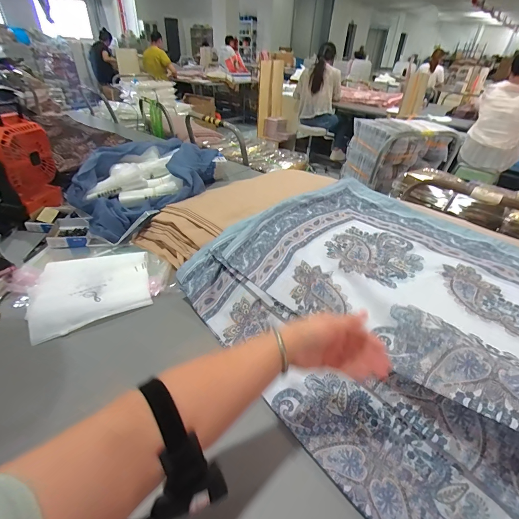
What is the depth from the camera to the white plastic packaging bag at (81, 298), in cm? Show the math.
Edges: (26, 312), (147, 271)
Real size across the view ≈ 30.3 cm
Size in the image = sqrt((147 - 26)^2 + (312 - 271)^2) = 128 px
Focal length ≈ 300 px
Distance = focal length * real size / size in the image = 300 * 30.3 / 128 = 71.0 cm
